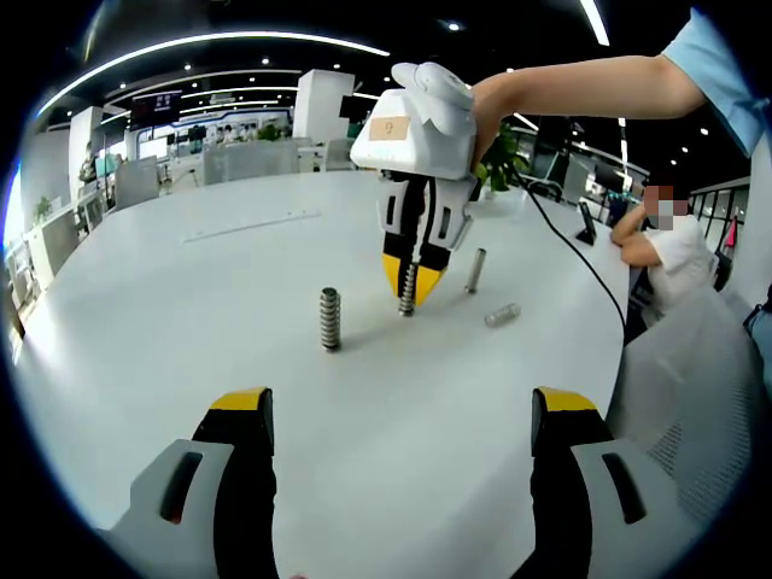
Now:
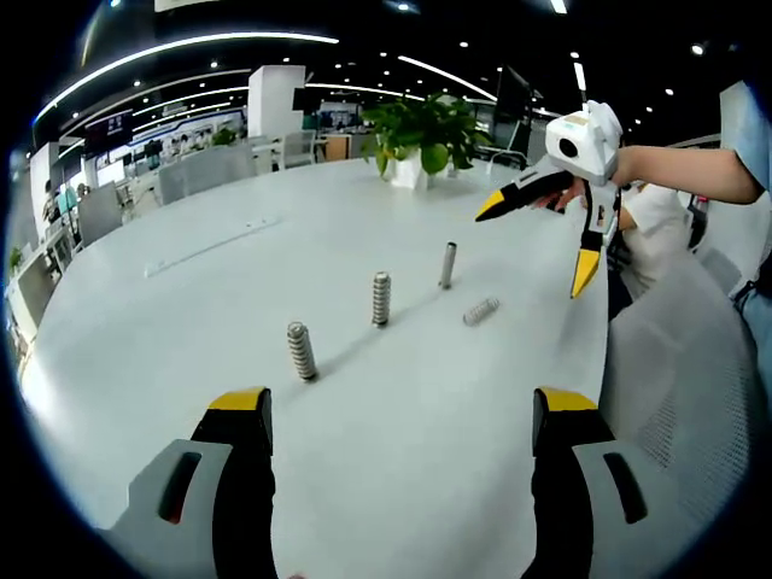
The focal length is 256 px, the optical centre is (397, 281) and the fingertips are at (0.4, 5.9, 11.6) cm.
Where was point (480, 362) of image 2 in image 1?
[498, 361]
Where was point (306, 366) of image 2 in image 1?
[332, 333]
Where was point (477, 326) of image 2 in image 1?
[498, 329]
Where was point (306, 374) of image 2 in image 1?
[330, 343]
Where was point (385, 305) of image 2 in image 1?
[412, 294]
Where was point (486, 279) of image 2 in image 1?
[511, 289]
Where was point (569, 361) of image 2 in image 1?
[582, 371]
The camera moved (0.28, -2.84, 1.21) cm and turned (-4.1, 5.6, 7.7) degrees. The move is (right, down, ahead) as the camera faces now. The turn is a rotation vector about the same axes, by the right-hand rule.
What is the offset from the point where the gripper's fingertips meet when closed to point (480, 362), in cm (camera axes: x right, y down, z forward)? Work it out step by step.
In image 1: (498, 361)
Lens distortion: small
Corrected for the turn = (498, 361) rotated by (4.1, -5.6, -7.7) degrees = (477, 327)
Disparity in y = 327 - 362 = -35 px
Pixels from centre = 327 - 281 = 46 px
Depth = (focal length * move down - pixels from centre * move ahead) / disparity = (256 * (-2.84) - 46 * 1.21) / (-35) = (-727.04 - 55.66) / (-35) = -782.7 / (-35) = 22.4 cm
Right of the camera ≈ 7.9 cm
Down from the camera ≈ 7.7 cm
From the fingertips = (right, down, depth) - fingertips = (7.9, 7.7, 22.4) - (0.4, 5.9, 11.6) = (7.5, 1.8, 10.8) cm
Between the fingers? no
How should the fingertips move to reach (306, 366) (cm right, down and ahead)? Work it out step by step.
In image 1: (332, 333)
Lens distortion: too large to triangulate
Depth ≈ 17.9 cm
Right of the camera ≈ -6.9 cm
Down from the camera ≈ 6.5 cm
From the fingertips = (right, down, depth) - fingertips = (-6.9, 6.5, 17.9) - (0.4, 5.9, 11.6) = (-7.3, 0.6, 6.3) cm
Between the fingers? no
